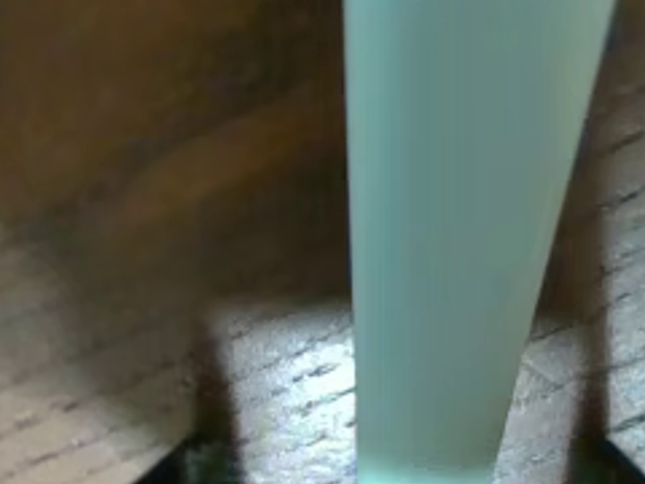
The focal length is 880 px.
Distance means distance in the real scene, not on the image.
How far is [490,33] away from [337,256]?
2.8 centimetres

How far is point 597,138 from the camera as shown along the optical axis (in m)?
0.076

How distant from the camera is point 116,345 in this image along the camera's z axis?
0.301ft

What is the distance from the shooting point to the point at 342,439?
0.096 metres

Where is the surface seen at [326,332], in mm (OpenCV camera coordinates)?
(1, 9, 89)

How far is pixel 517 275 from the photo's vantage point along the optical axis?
0.077m

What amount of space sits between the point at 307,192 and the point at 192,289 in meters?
0.016

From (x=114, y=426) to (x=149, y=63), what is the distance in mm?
42

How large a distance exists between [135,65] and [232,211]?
0.016 metres

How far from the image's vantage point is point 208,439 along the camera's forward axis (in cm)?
9.6

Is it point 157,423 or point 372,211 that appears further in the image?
point 157,423

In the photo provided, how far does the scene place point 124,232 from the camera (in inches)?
3.34

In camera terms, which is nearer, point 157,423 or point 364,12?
point 364,12

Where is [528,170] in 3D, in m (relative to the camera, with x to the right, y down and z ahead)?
(0.017, -0.006, 0.072)

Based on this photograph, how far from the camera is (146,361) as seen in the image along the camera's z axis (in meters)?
0.092

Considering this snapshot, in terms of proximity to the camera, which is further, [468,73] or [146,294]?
[146,294]

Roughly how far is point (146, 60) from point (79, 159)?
0.47 inches

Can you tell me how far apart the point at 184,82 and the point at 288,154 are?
0.011 m

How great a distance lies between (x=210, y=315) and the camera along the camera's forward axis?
0.089 m

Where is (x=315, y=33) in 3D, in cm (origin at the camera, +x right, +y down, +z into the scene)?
(0.0, -1.8, 7.3)

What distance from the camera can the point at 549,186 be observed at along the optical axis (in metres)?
0.073
